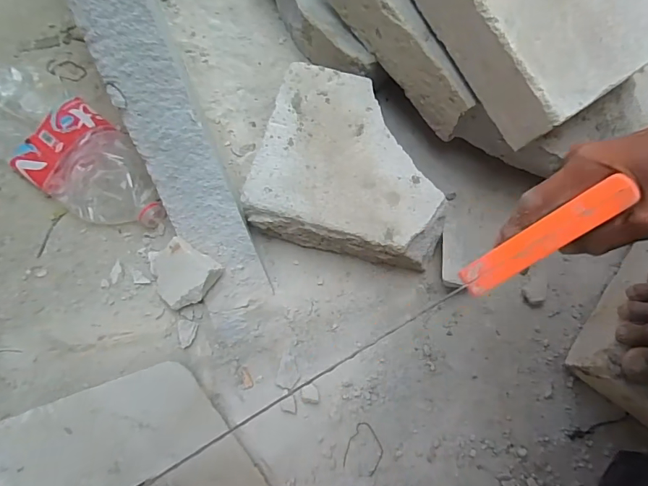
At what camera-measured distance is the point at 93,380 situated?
48.8 cm

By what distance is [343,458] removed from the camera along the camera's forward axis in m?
0.46

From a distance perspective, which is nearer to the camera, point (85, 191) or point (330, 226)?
point (330, 226)

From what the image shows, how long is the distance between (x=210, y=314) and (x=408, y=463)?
271 mm

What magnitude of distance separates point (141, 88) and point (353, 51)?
25.0 cm

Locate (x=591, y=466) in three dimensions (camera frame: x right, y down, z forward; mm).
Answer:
(293, 245, 453)

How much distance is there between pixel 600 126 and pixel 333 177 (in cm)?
30.9

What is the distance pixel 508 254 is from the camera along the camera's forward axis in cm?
28.3

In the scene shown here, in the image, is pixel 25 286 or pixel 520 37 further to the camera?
pixel 25 286

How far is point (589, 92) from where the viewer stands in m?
0.38

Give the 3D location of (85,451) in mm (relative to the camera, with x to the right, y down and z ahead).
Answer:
(-174, 153, 326)

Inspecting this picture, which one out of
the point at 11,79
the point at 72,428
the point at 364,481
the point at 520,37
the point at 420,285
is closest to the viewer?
the point at 72,428

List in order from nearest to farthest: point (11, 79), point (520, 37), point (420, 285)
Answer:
point (520, 37), point (420, 285), point (11, 79)

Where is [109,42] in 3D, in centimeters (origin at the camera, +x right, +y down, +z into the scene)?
(-20.9, -19.7, 43.4)

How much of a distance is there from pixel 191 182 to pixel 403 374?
0.33 m

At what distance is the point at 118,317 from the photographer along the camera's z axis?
509 millimetres

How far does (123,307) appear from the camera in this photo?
513mm

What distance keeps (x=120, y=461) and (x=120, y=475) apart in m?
0.01

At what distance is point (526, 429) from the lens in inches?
18.33

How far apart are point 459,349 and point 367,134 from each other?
10.79 inches

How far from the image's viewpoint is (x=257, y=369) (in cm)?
49.1

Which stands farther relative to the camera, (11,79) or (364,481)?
(11,79)

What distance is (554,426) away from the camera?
46.8 centimetres
